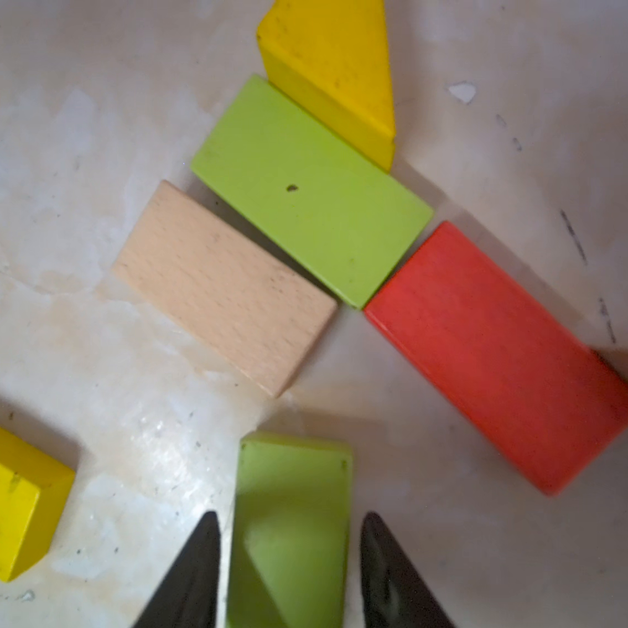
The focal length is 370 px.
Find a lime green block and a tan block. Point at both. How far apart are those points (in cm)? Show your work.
Lime green block: pixel (310, 190), depth: about 9.8 cm
Tan block: pixel (224, 288), depth: about 10.2 cm
Gap in the image plane: about 3.3 cm
Depth gap = 10.2 - 9.8 = 0.4 cm
Straight-line distance = sqrt(gap in the image plane^2 + depth gap^2) = sqrt(3.3^2 + 0.4^2) = 3.3 cm
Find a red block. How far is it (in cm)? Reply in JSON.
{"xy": [499, 351], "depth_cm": 8.9}
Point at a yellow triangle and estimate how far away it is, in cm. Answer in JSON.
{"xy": [332, 74], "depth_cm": 8.3}
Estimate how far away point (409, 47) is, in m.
0.109
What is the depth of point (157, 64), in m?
0.123
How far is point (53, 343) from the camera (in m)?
0.127
